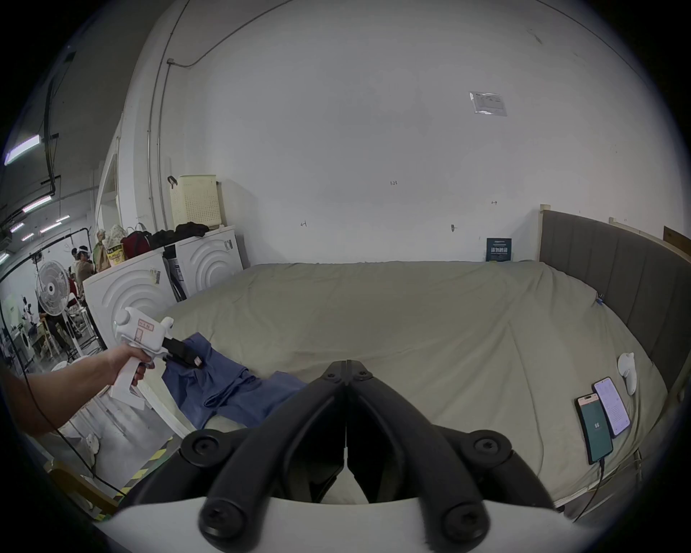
<question>What's the depth of the shirt at (231, 388) in this frame? Report lengths in meters. Format: JSON</question>
<answer>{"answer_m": 0.332}</answer>
<question>please estimate depth for the spot at (439, 108)
Report lengths in meters. Format: JSON</question>
<answer>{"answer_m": 0.857}</answer>
<question>What is the depth value of the spot at (375, 150)? Report lengths in meters. Format: JSON</question>
<answer>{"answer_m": 1.081}</answer>
<question>Ranking the spot at (247, 301) and the spot at (179, 253) by distance from the camera, which comes out farther? Format: JSON</question>
<answer>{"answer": "spot at (179, 253)"}</answer>
<question>Compute the depth of the spot at (323, 110) in camera coordinates. Report lengths in meters. Format: JSON</question>
<answer>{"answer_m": 1.064}</answer>
<question>I'm wondering how far the spot at (247, 301) is from the spot at (421, 124). Report lengths in meters. Format: JSON</question>
<answer>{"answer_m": 1.358}</answer>
<question>Give me the range from the camera to the spot at (421, 124). Report lengths in meters. Format: JSON</question>
<answer>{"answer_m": 0.935}</answer>
